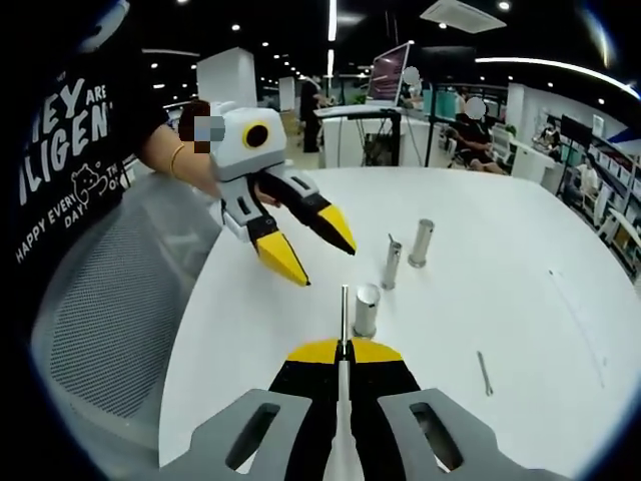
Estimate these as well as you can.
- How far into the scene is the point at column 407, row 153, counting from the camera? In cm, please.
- approx. 184.8 centimetres
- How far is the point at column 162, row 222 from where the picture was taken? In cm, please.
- approx. 25.4 centimetres
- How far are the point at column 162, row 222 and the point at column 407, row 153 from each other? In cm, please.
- approx. 205.6 centimetres
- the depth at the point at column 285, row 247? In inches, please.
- approx. 6.2 inches
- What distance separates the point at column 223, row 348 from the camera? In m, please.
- approx. 0.184 metres
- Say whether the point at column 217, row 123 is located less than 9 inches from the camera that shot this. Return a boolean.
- true
